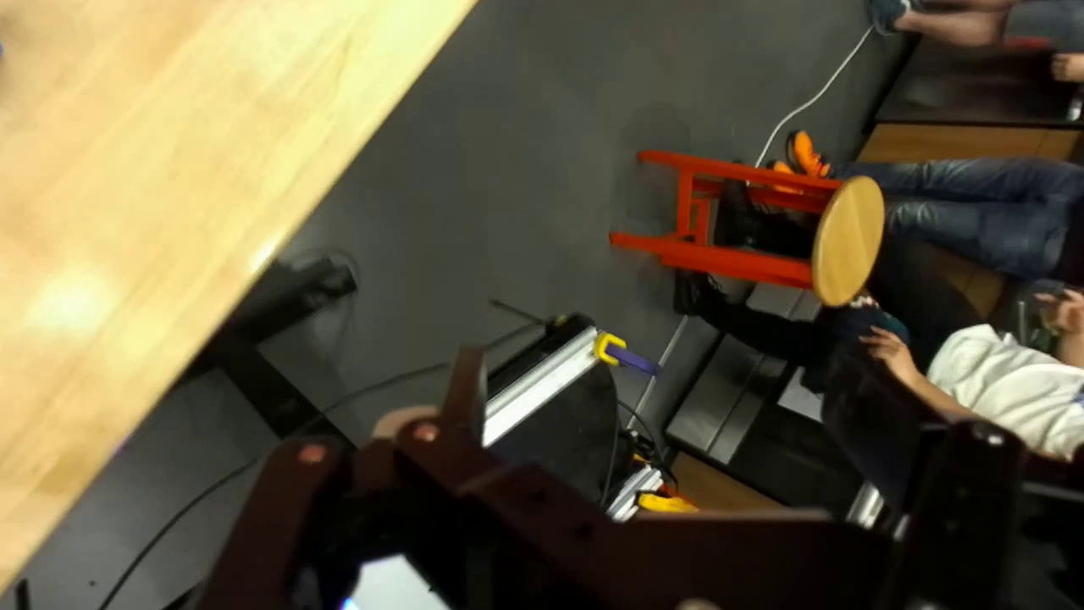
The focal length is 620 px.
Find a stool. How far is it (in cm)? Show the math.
Location: (848, 241)
Edge pixels: (736, 276), (762, 168)
Span in pixels = √((762 - 736)² + (276 - 168)²) = 111 px
Real span ≈ 40.4 cm
Distance = focal length × real span / span in pixels = 620 × 40.4 / 111 = 225.7 cm
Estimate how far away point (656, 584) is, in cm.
7.2
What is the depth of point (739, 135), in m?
2.953
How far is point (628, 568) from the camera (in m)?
0.074
